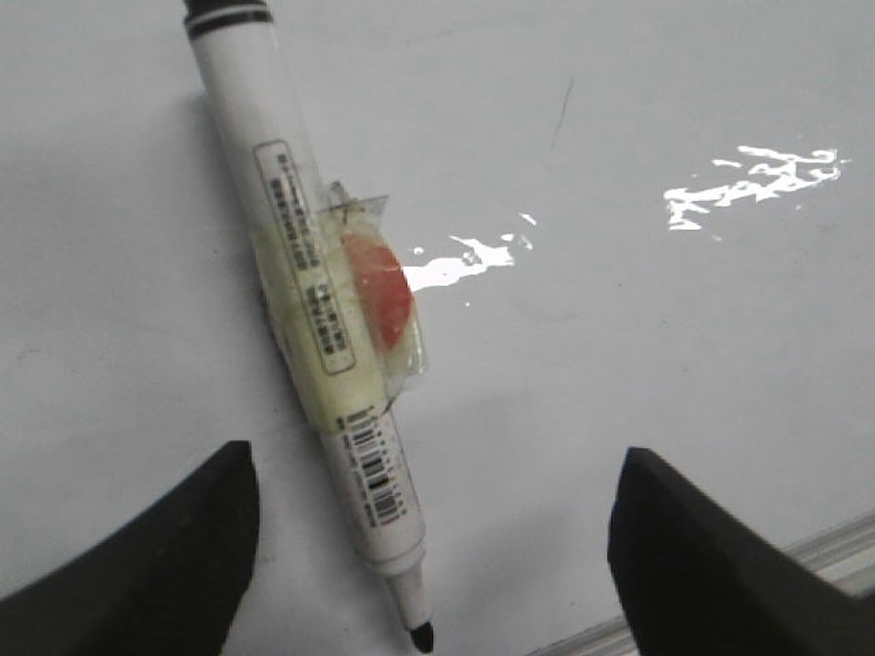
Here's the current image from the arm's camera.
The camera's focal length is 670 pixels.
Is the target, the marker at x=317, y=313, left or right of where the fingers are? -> left
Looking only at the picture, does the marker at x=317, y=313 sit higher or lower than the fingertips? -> higher
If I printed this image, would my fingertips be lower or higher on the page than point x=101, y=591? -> higher
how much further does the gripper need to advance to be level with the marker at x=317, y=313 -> 18 mm
